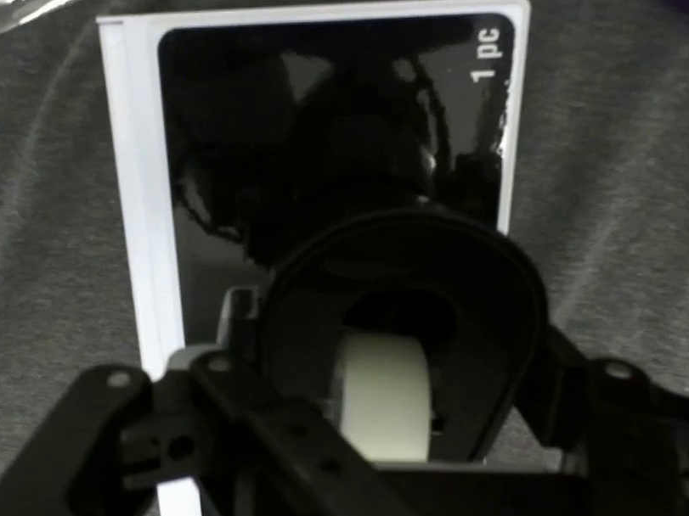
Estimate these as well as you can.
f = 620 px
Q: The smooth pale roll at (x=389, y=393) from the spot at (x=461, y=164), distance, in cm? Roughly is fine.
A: 9 centimeters
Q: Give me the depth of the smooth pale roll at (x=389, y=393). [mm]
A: 148 millimeters
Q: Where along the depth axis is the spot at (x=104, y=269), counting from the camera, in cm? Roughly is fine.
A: 22 centimeters
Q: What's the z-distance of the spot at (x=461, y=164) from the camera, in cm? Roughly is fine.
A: 20 centimeters
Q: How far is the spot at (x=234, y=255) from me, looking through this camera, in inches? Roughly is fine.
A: 8 inches
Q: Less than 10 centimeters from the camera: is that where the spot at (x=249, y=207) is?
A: Nope
